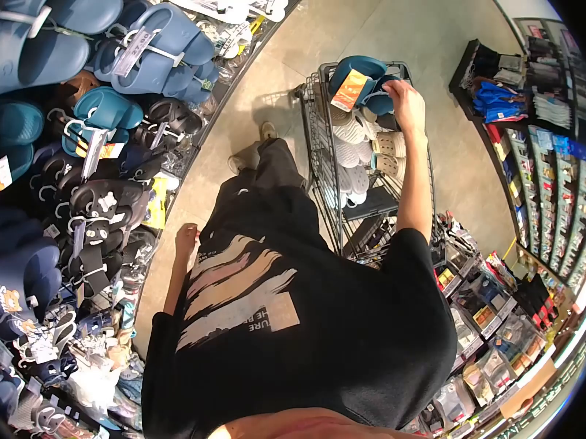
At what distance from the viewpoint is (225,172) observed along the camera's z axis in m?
1.40

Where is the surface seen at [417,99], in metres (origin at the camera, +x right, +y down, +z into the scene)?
(0.266, -0.247, 0.368)

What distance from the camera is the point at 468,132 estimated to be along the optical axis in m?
1.57

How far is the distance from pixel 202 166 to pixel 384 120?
112.7 centimetres

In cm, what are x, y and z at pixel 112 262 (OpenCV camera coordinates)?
(-67.5, 17.1, 63.5)

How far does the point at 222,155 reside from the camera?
4.528 feet

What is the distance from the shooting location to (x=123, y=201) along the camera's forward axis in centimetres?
56.1

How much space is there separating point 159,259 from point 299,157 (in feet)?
4.29

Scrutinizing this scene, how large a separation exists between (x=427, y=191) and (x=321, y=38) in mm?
1339

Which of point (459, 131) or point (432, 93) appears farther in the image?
point (459, 131)

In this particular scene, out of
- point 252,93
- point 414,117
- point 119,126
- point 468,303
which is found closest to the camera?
point 414,117

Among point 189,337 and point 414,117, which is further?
point 414,117

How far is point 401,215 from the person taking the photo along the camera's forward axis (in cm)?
43.1

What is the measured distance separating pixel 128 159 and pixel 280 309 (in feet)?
2.89

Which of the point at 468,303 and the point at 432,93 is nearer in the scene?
the point at 468,303

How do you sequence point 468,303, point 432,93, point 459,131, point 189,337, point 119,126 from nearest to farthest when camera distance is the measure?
point 189,337
point 119,126
point 468,303
point 432,93
point 459,131

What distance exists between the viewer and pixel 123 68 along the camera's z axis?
240 millimetres

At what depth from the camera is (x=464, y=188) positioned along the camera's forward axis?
179.0 centimetres

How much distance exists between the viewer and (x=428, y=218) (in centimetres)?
40.5

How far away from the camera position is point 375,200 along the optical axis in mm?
972

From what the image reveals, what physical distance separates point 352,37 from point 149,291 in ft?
8.84

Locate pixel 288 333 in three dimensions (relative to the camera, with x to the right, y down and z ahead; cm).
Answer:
(-0.4, 12.5, 22.6)

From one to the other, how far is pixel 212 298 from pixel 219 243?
138 millimetres
